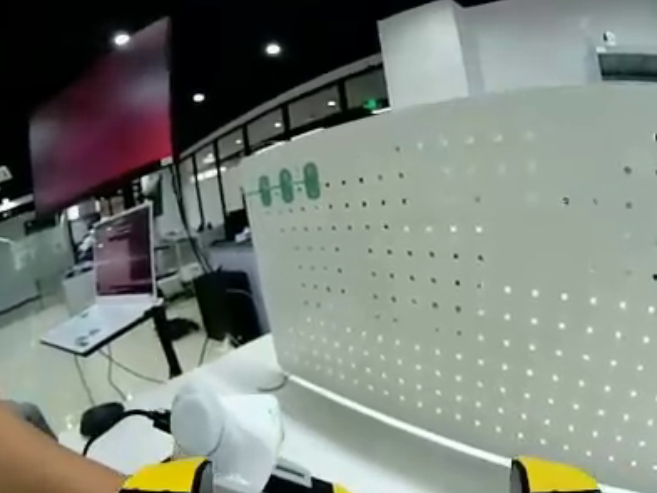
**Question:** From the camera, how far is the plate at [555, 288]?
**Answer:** Roughly 9.5 inches.

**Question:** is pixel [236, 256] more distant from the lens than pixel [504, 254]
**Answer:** yes

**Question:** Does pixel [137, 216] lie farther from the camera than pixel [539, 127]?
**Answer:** yes

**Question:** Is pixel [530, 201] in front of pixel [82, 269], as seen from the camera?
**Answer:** yes

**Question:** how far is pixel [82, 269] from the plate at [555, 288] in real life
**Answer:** 182.6 inches or so.

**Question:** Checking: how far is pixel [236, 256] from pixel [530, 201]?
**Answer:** Straight line: 104.6 inches.

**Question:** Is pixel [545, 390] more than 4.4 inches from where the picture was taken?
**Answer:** yes

